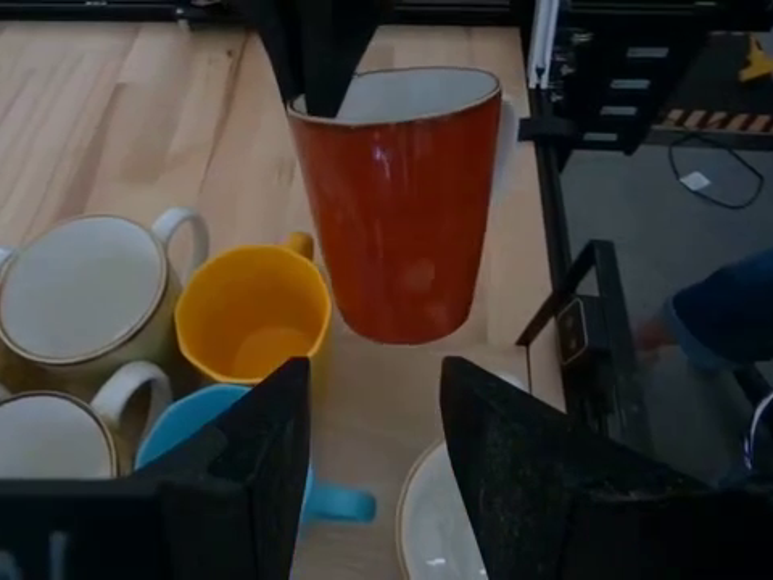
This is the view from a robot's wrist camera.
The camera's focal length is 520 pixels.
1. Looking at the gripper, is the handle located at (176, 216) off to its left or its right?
Should be left.
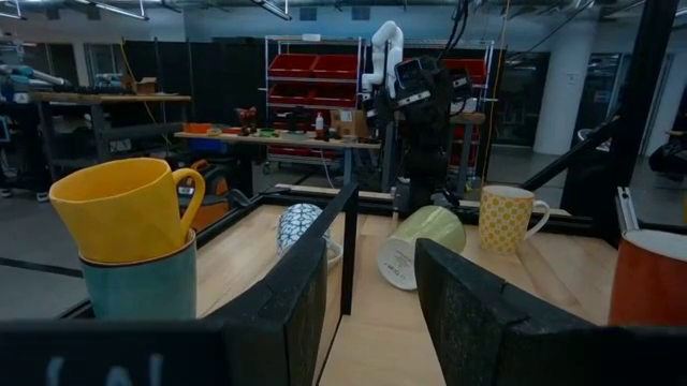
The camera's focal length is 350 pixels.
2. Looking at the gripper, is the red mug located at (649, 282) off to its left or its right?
Should be right.
